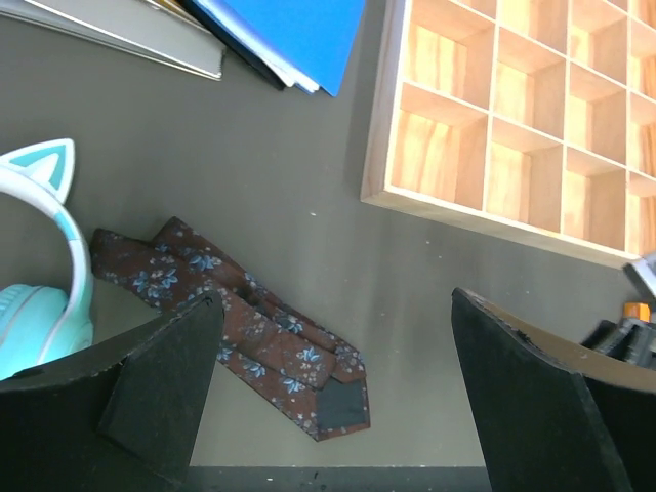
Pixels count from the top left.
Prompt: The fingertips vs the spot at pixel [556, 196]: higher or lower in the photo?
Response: lower

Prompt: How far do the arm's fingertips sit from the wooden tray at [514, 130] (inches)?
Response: 15.0 inches

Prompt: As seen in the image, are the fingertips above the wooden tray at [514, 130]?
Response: no

